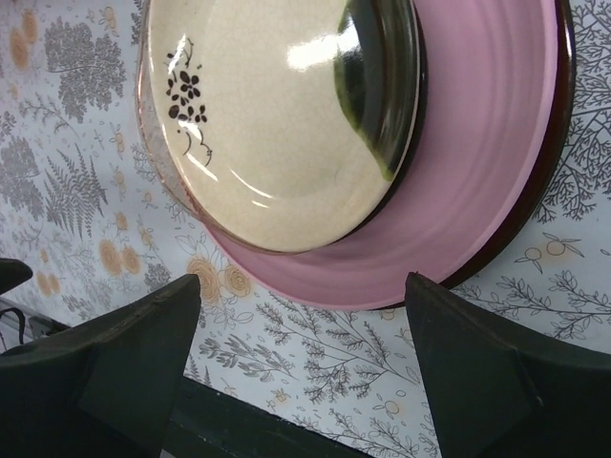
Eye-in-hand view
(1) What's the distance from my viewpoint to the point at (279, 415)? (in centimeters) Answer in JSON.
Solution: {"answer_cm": 29.9}
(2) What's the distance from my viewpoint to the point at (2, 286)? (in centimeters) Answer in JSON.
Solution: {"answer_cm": 21.7}
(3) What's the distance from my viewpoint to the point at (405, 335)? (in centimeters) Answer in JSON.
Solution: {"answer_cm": 21.4}
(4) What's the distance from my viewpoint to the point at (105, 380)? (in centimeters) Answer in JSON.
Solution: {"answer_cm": 7.9}
